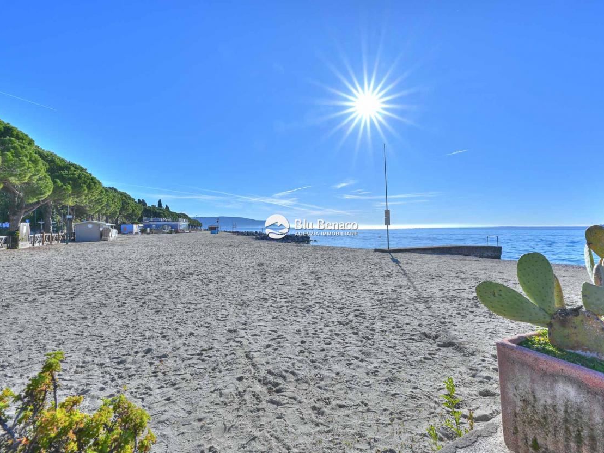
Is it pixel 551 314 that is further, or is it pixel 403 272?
pixel 403 272

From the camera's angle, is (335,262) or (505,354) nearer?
(505,354)

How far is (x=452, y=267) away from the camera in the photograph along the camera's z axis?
13053mm

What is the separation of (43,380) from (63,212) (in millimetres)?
49814

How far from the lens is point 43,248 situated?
75.2ft

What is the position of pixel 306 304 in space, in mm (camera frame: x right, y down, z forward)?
(144, 2040, 6933)

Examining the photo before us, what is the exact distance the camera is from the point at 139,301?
24.1ft

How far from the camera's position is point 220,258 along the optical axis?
1735 centimetres

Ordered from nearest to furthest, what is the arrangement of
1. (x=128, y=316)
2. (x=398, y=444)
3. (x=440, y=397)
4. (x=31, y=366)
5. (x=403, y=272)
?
(x=398, y=444) < (x=440, y=397) < (x=31, y=366) < (x=128, y=316) < (x=403, y=272)

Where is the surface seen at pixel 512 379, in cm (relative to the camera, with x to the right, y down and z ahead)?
(162, 118, 200)

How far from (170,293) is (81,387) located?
4977 millimetres

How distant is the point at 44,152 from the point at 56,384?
40.6 metres

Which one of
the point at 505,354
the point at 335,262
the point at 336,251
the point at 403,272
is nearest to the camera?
the point at 505,354

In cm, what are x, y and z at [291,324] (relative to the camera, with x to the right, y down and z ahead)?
(-20, 204, 555)

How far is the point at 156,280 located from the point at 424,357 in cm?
962

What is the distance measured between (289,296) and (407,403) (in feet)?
16.5

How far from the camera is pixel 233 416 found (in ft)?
9.55

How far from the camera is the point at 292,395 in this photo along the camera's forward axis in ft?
10.6

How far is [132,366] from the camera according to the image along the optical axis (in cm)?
401

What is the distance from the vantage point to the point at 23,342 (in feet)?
15.9

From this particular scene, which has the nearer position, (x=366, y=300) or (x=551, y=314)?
(x=551, y=314)

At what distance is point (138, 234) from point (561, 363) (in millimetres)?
72441

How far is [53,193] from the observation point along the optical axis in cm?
2764
